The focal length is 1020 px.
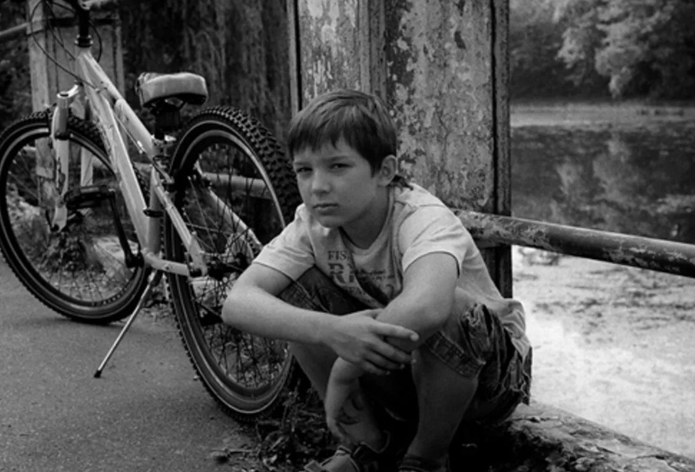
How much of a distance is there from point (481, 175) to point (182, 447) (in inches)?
39.0

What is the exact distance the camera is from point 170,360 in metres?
3.29

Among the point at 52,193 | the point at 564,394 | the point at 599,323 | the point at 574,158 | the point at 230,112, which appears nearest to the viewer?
the point at 230,112

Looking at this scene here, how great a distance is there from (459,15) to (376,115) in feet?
1.61

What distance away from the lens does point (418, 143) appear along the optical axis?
7.83 ft

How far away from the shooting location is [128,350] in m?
3.38

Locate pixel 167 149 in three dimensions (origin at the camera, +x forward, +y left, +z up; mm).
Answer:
(2981, 533, 256)

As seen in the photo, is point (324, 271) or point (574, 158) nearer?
point (324, 271)

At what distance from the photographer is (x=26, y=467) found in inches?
93.8

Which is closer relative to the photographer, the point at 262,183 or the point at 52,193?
the point at 262,183

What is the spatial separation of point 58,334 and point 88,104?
833 mm

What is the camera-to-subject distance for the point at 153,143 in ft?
9.87

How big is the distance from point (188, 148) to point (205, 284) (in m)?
0.39

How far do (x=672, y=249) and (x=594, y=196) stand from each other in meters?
9.64

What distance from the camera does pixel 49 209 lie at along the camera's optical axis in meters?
4.40

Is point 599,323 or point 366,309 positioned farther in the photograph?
point 599,323

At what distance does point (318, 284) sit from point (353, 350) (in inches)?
12.9

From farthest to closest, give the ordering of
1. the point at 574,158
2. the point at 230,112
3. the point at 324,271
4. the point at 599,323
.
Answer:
the point at 574,158 > the point at 599,323 > the point at 230,112 > the point at 324,271

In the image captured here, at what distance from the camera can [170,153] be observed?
2957 millimetres

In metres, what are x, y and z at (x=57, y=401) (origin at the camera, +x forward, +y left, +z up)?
(2.87, 0.83, -0.47)

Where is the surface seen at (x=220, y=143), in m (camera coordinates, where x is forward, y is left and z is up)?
(2.79, 0.35, 0.26)

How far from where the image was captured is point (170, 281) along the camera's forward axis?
9.92 feet

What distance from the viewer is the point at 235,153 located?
2.82 m
